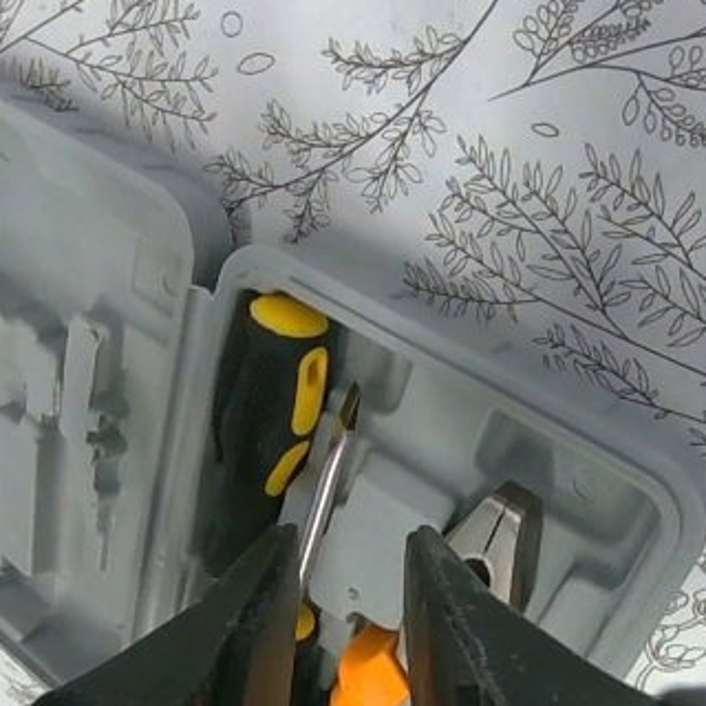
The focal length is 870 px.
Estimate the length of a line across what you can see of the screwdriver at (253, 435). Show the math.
Actual span ≈ 2.5 cm
Endpoints: (212, 426), (309, 447)
Apparent span = √((309 - 212)² + (447 - 426)²) = 99 px
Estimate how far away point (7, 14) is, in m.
0.246
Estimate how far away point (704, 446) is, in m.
0.174
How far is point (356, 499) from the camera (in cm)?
20.6
